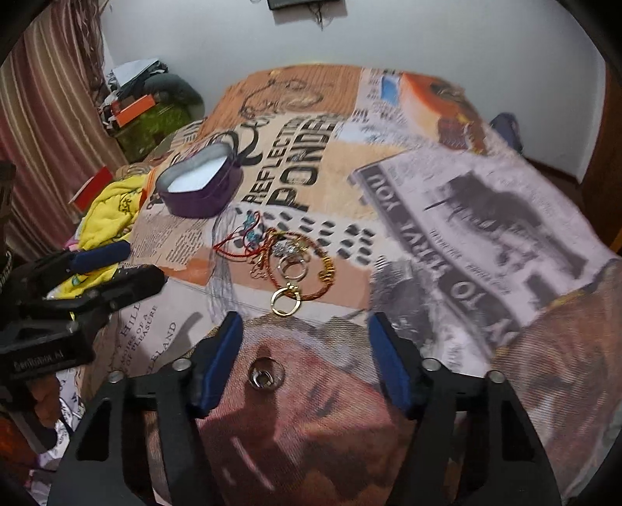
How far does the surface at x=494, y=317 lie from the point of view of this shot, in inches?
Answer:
Estimated at 4.1 inches.
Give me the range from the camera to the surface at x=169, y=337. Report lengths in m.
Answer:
Its depth is about 0.148 meters.
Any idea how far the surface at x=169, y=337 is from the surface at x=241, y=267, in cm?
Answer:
approx 8.0 centimeters
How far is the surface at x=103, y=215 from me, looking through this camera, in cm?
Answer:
Approximately 41.9 centimeters.
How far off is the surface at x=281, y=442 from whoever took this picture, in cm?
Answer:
About 10.1 centimeters.
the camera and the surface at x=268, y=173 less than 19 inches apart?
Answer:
yes
